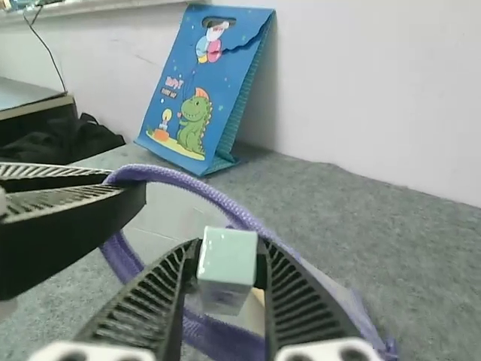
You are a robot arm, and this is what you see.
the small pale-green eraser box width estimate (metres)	0.020
